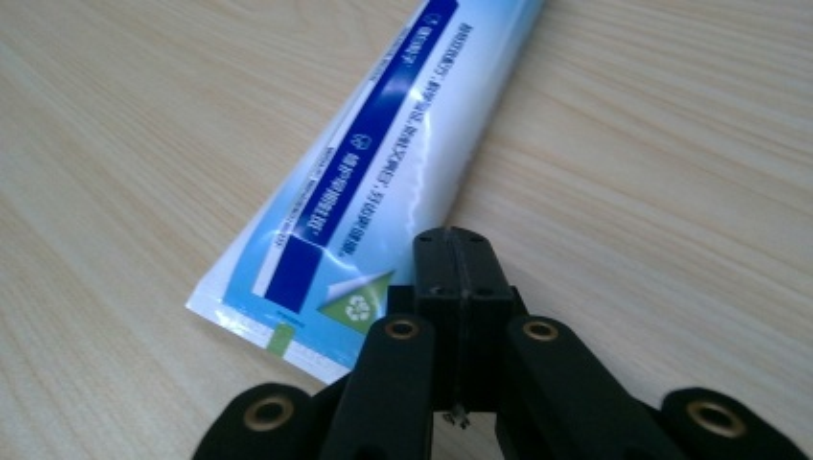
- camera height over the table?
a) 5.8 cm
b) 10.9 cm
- b) 10.9 cm
